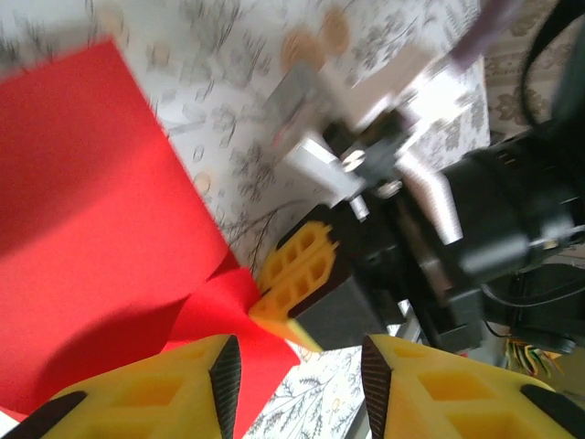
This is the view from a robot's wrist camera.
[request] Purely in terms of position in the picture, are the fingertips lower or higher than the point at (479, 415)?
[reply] The fingertips are higher in the picture.
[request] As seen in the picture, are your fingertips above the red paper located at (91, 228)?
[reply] No.
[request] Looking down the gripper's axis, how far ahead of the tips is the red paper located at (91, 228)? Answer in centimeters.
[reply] About 4.4 centimeters, forward only.
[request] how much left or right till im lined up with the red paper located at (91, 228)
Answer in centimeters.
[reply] 7.6 centimeters left to line up with the red paper located at (91, 228).
